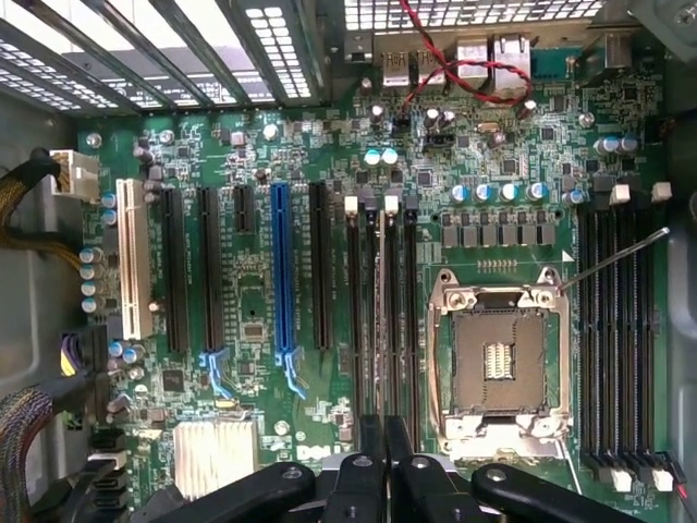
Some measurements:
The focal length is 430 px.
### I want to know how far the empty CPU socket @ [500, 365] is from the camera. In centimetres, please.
About 23 centimetres.

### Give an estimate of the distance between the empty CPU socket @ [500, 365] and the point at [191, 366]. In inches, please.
About 7 inches.

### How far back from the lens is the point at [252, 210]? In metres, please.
About 0.24 metres.

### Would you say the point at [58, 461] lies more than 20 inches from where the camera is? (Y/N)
N.

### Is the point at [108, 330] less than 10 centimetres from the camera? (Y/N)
N.

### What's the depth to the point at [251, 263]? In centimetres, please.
About 24 centimetres.

